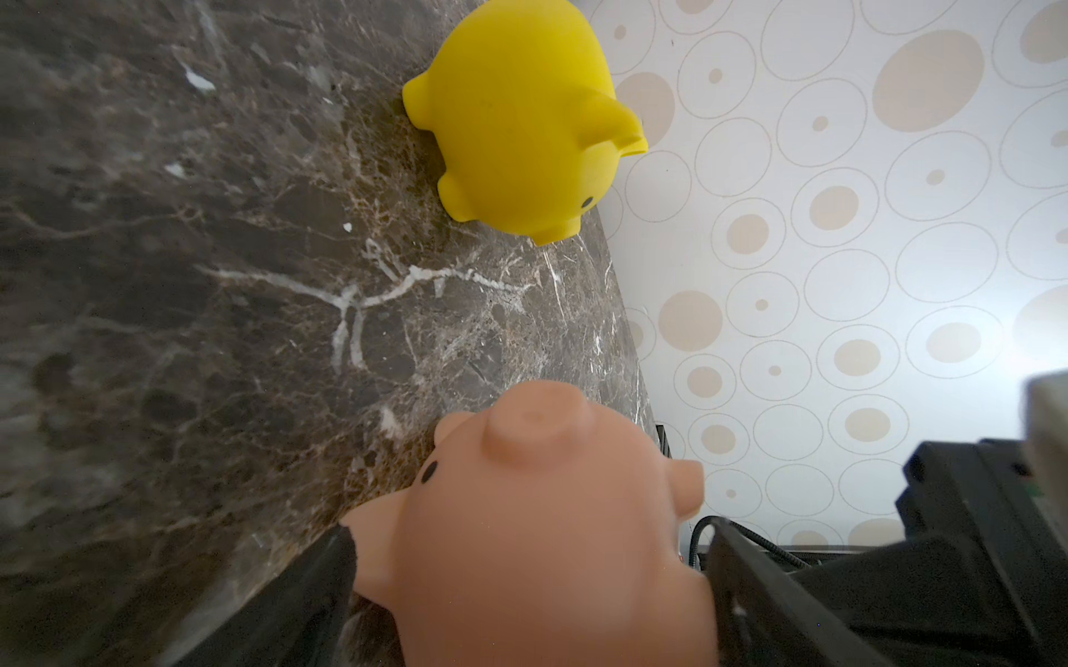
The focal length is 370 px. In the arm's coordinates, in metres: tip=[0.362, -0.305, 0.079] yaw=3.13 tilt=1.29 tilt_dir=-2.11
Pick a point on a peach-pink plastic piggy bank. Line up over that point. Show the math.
Peach-pink plastic piggy bank: pixel (517, 559)
Spot straight below the gripper: (528, 544)
Gap right in the image ≈ -0.007 m
Gap up in the image ≈ -0.003 m
Image right, in the arm's axes = (cos(yaw), sin(yaw)) = (cos(3.13), sin(3.13)) = (-1.000, 0.012)
Image up, in the arm's axes = (-sin(yaw), cos(yaw)) = (-0.012, -1.000)
Move = gap right × image right + gap up × image up = -0.007 × (-1.000, 0.012) + (-0.003) × (-0.012, -1.000) = (0.007, 0.003) m
Target = tip + move = (0.362, -0.305) + (0.007, 0.003) = (0.369, -0.302) m
Length of the move = √(0.007² + 0.003²) = 0.008 m
Already lined up (within 0.02 m)? 0.008 < 0.02, so yes
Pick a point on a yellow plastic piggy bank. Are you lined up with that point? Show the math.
Yellow plastic piggy bank: pixel (513, 95)
Spot straight below the gripper: (528, 544)
Gap right in the image ≈ -0.008 m
Gap up in the image ≈ 0.175 m
Image right, in the arm's axes = (cos(yaw), sin(yaw)) = (cos(3.13), sin(3.13)) = (-1.000, 0.012)
Image up, in the arm's axes = (-sin(yaw), cos(yaw)) = (-0.012, -1.000)
Move = gap right × image right + gap up × image up = -0.008 × (-1.000, 0.012) + 0.175 × (-0.012, -1.000) = (0.006, -0.175) m
Target = tip + move = (0.362, -0.305) + (0.006, -0.175) = (0.368, -0.480) m
Length of the move = √(0.006² + (-0.175)²) = 0.175 m
Lined up (within 0.02 m)? 0.175 ≥ 0.02, so no
